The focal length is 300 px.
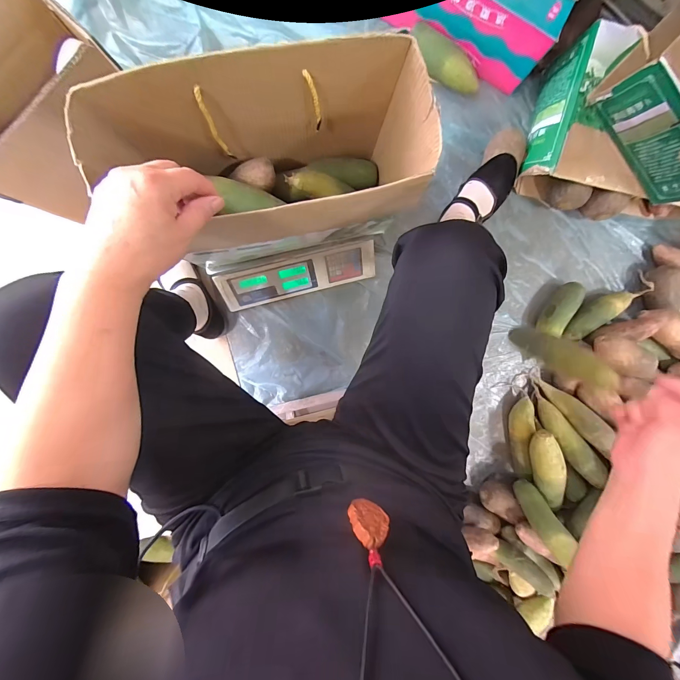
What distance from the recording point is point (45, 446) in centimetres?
20.3

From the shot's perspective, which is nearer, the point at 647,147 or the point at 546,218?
the point at 647,147

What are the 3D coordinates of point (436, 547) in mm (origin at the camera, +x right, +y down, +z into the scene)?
(81, 174, 252)

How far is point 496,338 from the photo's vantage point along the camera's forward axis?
73.2 centimetres

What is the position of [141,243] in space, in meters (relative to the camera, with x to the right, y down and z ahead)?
(-0.148, -0.072, 0.224)

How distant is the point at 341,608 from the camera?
0.181 meters

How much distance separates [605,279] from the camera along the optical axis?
0.740m

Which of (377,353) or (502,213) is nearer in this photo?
(377,353)

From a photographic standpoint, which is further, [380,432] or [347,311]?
[347,311]

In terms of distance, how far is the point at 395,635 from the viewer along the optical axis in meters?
0.170

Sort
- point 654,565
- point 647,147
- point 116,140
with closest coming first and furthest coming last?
point 654,565 → point 116,140 → point 647,147

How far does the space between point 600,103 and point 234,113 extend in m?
0.654

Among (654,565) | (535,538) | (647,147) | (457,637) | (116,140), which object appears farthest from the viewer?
(535,538)

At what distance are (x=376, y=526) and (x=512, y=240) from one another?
717 millimetres

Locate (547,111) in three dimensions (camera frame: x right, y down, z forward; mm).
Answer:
(424, -466, 612)

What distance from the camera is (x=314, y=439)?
368mm

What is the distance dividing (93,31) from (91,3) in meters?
0.051

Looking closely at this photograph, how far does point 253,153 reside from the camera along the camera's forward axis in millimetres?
460

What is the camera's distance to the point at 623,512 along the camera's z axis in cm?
31.8

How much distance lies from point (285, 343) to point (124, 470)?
46.4 centimetres

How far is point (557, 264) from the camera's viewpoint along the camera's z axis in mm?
716

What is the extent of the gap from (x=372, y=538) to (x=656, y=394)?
0.363 m

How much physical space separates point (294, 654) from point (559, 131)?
33.39 inches
